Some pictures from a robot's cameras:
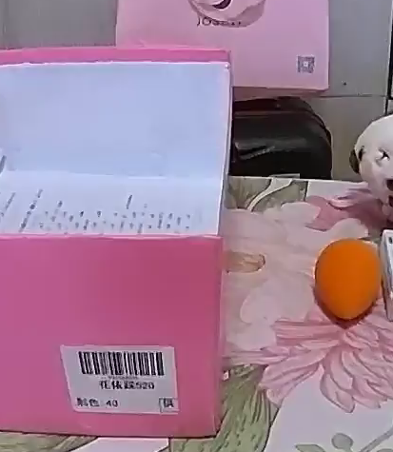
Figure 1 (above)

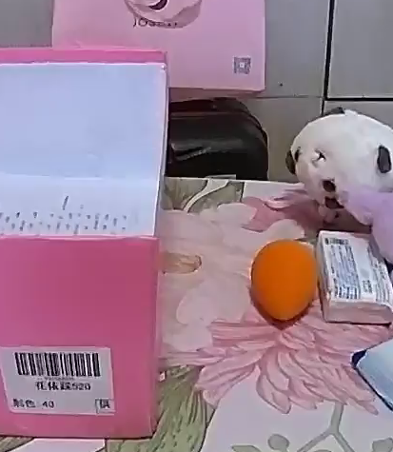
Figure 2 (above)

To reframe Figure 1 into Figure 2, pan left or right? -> right
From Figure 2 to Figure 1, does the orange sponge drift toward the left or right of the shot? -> right
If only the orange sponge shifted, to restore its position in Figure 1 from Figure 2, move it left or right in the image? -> right
